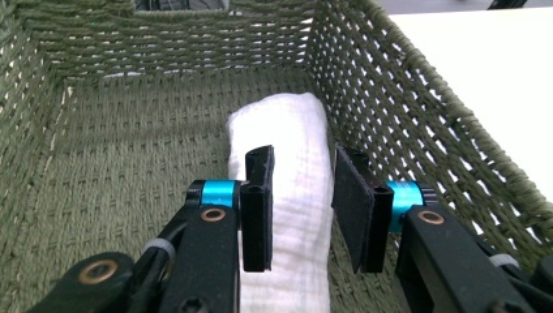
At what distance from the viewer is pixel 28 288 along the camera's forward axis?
0.570 ft

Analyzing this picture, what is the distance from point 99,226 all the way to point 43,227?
1.44 inches

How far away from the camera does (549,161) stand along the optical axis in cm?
28.9

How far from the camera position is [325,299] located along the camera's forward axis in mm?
174

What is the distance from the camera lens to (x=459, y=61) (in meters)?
0.379

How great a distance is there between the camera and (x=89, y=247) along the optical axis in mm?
190

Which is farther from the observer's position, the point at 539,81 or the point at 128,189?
the point at 539,81

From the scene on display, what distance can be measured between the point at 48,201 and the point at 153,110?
0.109 metres

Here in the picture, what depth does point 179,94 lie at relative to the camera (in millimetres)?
278

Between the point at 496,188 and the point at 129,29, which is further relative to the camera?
the point at 129,29

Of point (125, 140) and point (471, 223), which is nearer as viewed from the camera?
point (471, 223)

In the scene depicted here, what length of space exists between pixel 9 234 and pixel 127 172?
7.7 centimetres

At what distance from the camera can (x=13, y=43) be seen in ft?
0.673

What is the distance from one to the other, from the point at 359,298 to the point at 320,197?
72 millimetres

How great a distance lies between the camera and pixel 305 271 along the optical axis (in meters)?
0.174

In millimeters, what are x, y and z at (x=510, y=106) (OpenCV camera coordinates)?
(278, -60, 334)

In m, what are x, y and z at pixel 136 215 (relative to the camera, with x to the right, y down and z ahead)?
(-0.102, 0.043, 0.206)
